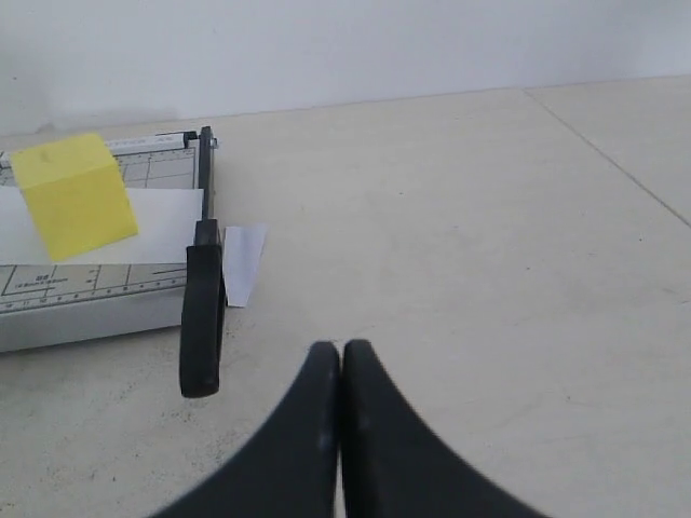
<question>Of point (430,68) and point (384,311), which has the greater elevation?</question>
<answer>point (430,68)</answer>
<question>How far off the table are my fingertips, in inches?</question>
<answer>about 6.6 inches</answer>
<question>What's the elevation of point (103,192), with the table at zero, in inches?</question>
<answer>about 3.0 inches</answer>
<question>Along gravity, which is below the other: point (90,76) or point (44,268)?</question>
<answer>point (44,268)</answer>
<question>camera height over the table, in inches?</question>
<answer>about 10.4 inches</answer>
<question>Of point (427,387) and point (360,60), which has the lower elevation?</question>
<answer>point (427,387)</answer>
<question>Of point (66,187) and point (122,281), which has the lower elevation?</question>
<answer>point (122,281)</answer>
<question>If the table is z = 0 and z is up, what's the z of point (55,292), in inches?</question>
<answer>about 1.4 inches</answer>
